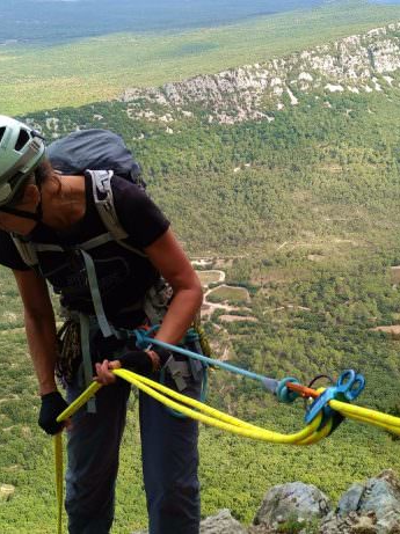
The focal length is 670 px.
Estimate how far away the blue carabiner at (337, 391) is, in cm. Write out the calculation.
Opposite edges: (306, 423), (362, 374)
Real size ≈ 23.0 cm
Size in the image = √((362 - 306)² + (423 - 374)²) = 74 px
Distance = focal length · real size / size in the image = 670 · 23.0 / 74 = 208.2 cm
